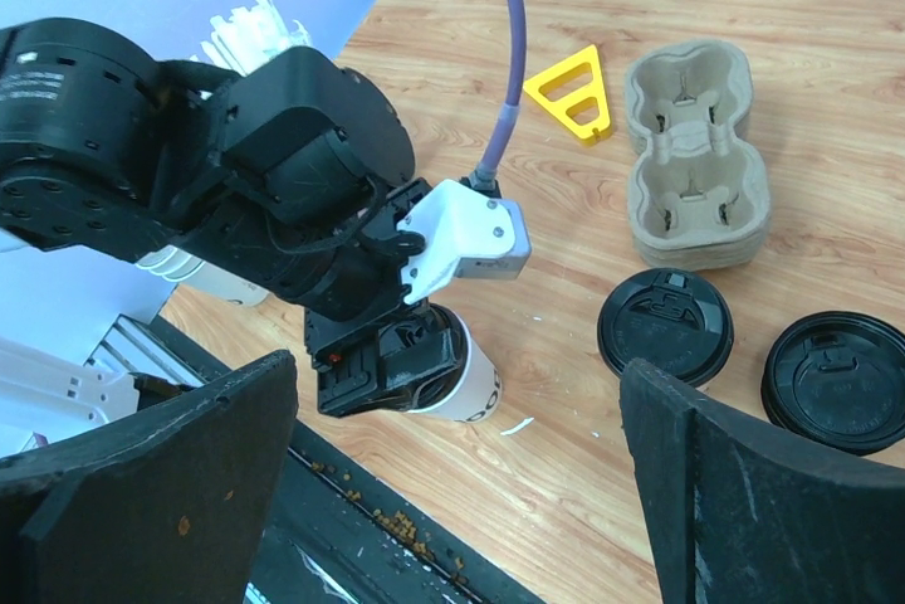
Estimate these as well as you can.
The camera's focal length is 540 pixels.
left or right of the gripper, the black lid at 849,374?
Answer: Measured against the claw, the black lid at 849,374 lies right.
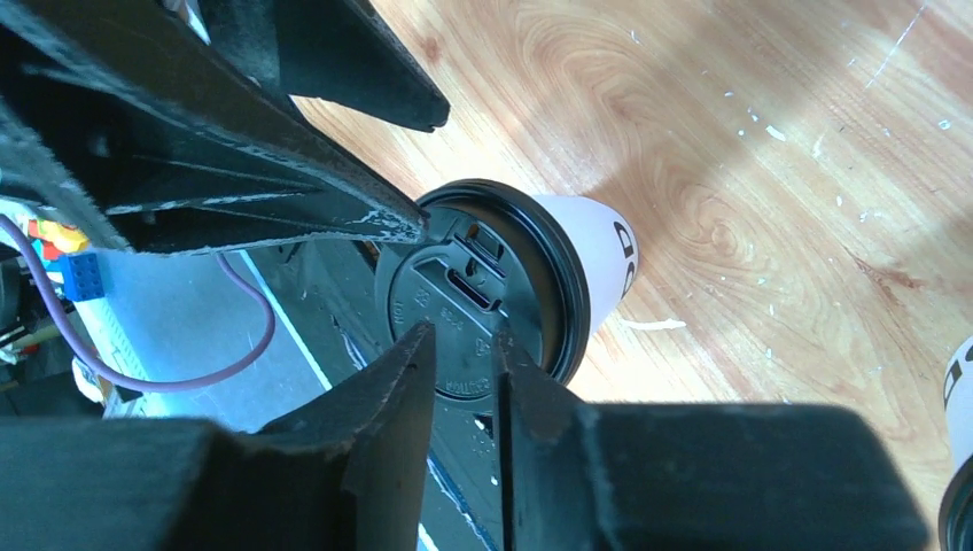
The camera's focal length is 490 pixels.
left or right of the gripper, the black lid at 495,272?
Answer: Measured against the claw, the black lid at 495,272 lies right.
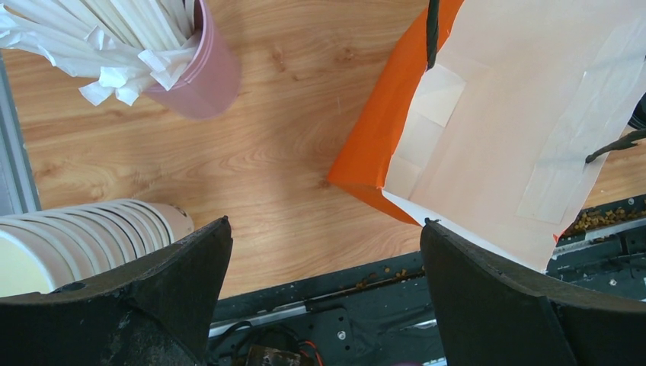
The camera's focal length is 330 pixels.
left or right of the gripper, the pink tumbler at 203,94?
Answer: Measured against the claw, the pink tumbler at 203,94 lies left.
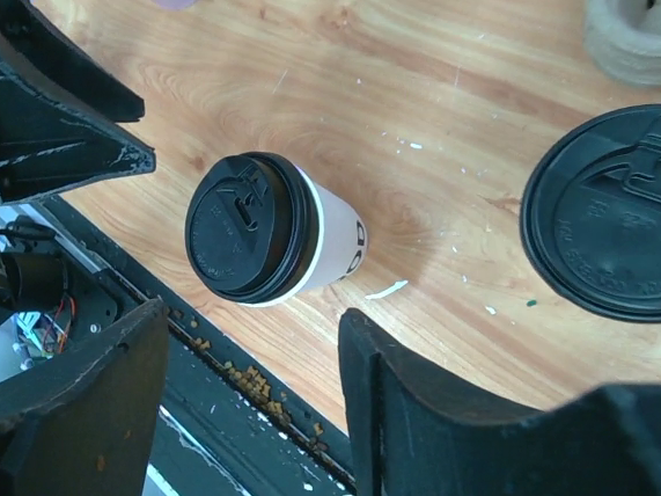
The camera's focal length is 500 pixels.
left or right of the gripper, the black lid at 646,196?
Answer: Measured against the claw, the black lid at 646,196 lies right.
